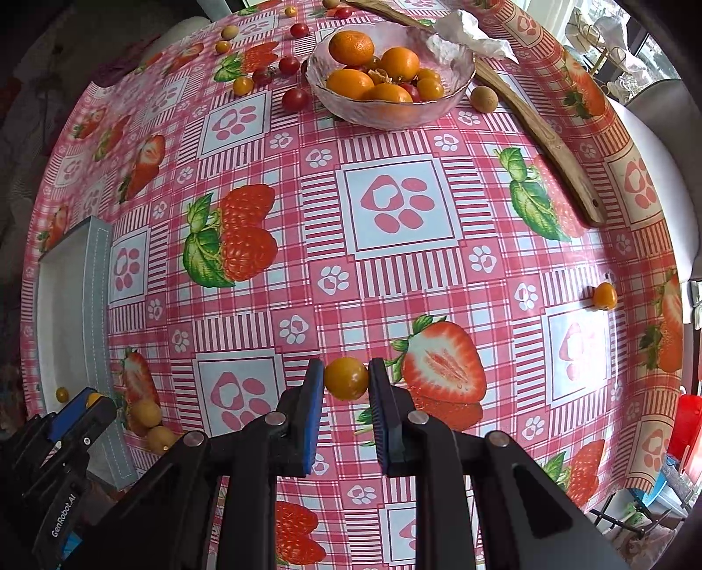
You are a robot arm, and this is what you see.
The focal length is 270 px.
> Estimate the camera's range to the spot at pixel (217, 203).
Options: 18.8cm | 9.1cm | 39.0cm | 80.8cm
18.8cm
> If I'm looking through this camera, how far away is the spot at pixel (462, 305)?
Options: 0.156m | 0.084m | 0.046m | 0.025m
0.156m
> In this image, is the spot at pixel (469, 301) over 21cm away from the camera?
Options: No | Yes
No
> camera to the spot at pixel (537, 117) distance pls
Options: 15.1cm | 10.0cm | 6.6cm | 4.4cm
15.1cm
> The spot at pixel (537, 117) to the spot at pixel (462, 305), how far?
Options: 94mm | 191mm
191mm
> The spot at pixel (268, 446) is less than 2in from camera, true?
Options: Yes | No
No
